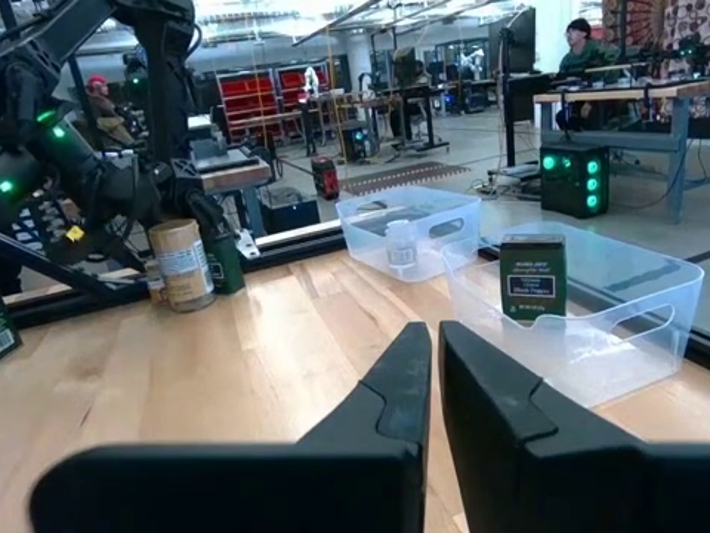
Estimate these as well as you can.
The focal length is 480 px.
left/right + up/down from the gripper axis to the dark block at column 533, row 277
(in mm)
Right by 133 mm, down by 110 mm
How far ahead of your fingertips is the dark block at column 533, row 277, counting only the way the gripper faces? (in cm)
Approximately 32.6 cm
